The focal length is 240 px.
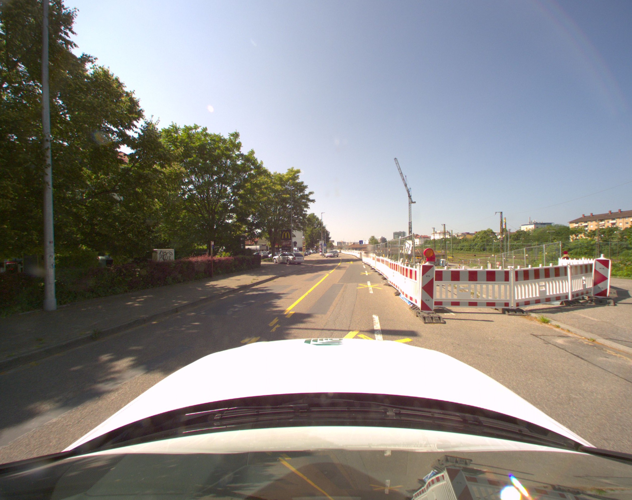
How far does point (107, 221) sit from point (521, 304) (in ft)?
43.2

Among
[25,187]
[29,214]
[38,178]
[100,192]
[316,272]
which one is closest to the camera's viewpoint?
[25,187]

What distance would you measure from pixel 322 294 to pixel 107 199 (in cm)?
981

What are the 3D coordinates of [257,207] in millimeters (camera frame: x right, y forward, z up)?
(-6946, 26037, 4465)

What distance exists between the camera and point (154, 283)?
9516mm

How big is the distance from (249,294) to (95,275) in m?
4.68

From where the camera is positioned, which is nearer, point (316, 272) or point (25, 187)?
point (25, 187)

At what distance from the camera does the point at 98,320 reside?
17.6 feet

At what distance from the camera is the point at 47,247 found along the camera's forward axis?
19.8 feet

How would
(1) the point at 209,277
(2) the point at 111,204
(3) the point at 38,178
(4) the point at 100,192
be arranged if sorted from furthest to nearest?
(1) the point at 209,277 > (2) the point at 111,204 > (4) the point at 100,192 > (3) the point at 38,178

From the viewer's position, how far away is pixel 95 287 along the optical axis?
24.1ft

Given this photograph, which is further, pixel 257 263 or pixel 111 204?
pixel 257 263

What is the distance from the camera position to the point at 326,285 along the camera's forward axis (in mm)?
10442

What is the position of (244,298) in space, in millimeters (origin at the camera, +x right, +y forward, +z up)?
(-2595, 8039, -1688)

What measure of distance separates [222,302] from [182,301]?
116 centimetres

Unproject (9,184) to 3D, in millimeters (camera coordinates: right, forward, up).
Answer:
(-7035, 5358, 1423)

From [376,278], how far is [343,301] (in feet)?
19.1

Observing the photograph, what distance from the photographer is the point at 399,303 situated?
22.1 ft

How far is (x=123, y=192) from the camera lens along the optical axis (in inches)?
348

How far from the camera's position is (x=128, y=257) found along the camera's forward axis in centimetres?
1103

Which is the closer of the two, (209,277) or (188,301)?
(188,301)

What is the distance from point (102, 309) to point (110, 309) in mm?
198

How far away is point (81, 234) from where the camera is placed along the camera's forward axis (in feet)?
31.4
